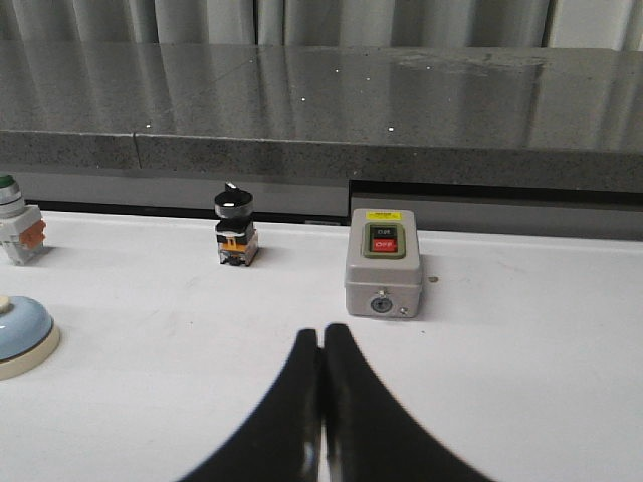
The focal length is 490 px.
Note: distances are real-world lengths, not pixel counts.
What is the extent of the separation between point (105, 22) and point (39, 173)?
0.692m

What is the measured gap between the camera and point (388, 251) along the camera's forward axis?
15.28 inches

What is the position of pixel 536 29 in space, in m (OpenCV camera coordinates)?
(0.433, -0.398, 0.994)

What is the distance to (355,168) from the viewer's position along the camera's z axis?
494mm

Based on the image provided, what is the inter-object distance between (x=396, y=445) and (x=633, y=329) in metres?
0.398

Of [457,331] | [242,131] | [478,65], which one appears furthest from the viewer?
[478,65]

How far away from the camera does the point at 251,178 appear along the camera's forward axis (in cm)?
53.2

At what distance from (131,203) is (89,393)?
0.278 meters

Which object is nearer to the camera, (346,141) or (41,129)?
(346,141)

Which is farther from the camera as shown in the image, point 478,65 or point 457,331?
point 478,65

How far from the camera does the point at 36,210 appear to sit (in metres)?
0.471

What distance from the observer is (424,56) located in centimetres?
91.6

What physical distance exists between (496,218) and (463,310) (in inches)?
5.90

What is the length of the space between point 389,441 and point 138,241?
483 millimetres

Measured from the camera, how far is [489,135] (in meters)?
0.501

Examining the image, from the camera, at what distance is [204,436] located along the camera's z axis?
302 millimetres

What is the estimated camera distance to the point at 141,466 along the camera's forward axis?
28.4 centimetres

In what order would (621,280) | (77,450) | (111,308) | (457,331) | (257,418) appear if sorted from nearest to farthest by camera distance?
(257,418)
(77,450)
(457,331)
(111,308)
(621,280)

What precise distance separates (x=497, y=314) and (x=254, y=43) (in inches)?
33.60

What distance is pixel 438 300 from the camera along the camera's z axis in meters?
0.418

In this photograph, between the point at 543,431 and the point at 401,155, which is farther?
the point at 401,155

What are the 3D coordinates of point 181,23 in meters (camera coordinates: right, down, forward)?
(-0.294, -0.442, 1.071)

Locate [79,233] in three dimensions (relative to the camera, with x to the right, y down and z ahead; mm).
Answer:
(-251, 4, 525)
